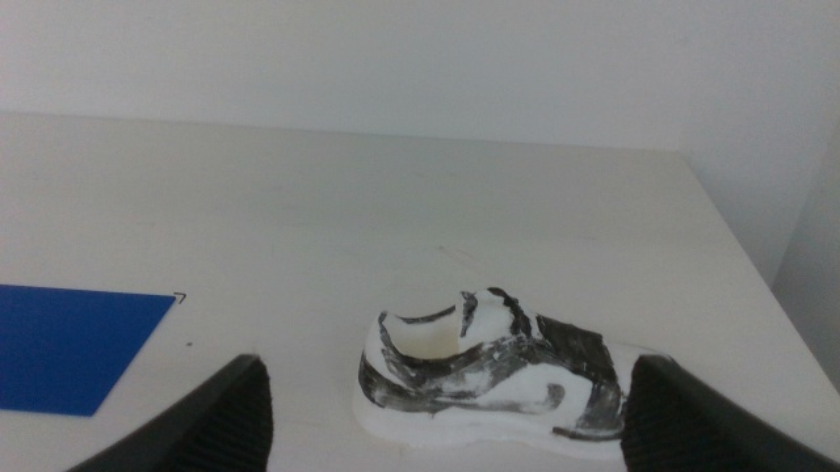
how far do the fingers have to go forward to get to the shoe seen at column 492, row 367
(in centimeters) 12.5 cm
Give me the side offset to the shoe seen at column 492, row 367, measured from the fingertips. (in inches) Right 1.0 in
